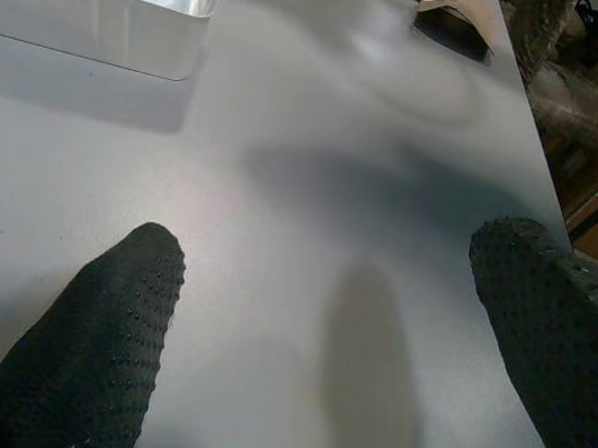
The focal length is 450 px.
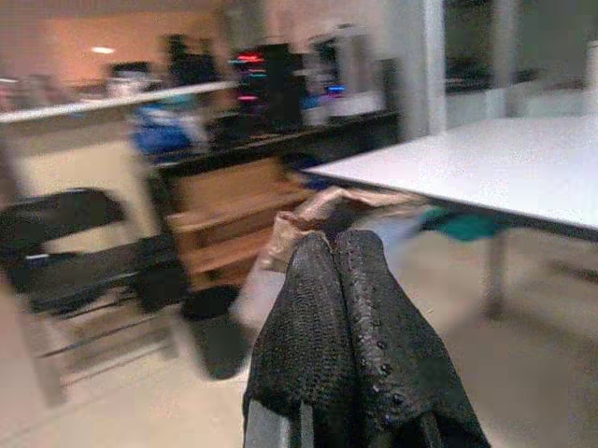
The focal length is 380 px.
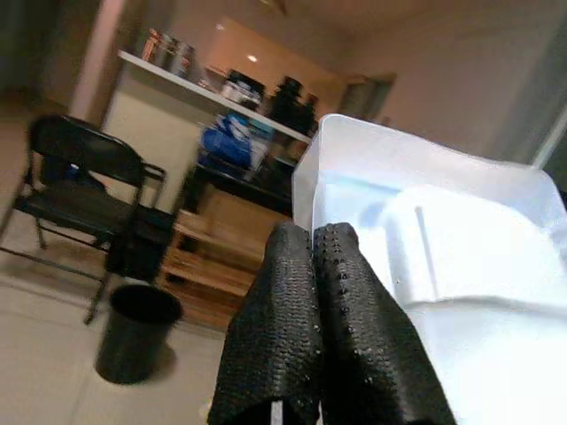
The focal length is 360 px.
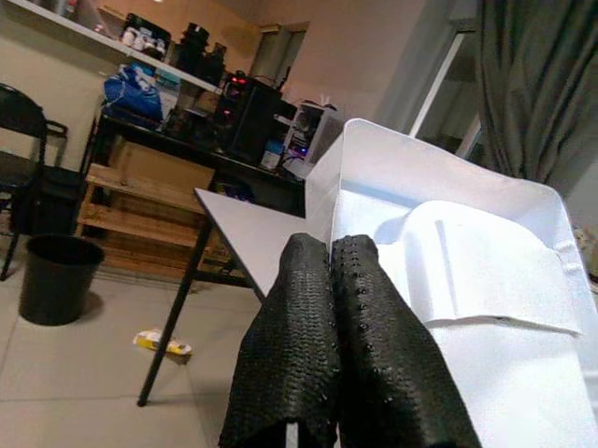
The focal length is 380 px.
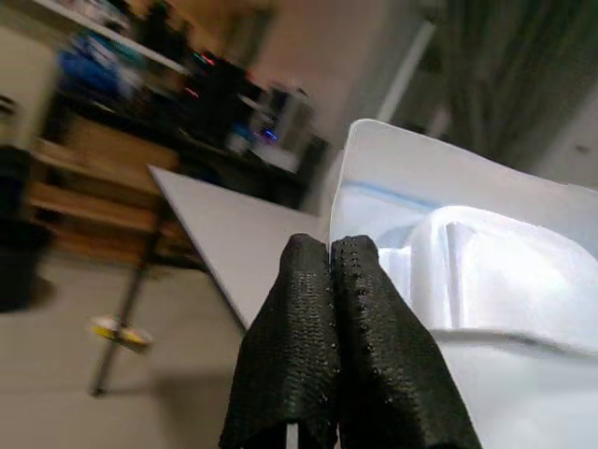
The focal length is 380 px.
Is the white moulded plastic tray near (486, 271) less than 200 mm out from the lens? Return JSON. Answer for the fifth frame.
{"result": true}
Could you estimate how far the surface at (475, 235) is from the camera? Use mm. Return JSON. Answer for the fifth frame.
{"result_mm": 135}
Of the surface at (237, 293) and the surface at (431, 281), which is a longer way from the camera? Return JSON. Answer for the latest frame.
{"result": "surface at (237, 293)"}
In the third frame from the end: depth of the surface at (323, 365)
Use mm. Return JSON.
{"result_mm": 56}
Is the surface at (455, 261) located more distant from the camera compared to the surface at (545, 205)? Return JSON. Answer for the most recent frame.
{"result": false}
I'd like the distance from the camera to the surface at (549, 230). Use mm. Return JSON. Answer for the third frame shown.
{"result_mm": 155}
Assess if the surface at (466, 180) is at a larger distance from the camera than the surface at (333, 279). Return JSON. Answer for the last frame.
{"result": true}
